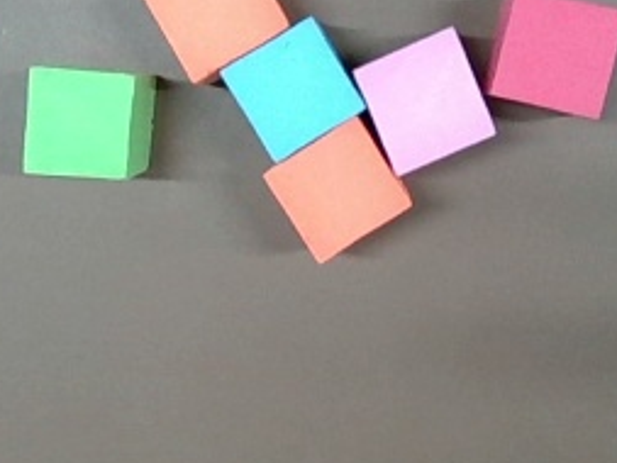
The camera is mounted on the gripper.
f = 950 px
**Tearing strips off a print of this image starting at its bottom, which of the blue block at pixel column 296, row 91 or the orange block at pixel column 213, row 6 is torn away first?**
the blue block

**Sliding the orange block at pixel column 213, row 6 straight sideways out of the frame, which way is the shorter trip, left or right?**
left

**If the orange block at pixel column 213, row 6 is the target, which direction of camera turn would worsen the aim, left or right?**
right

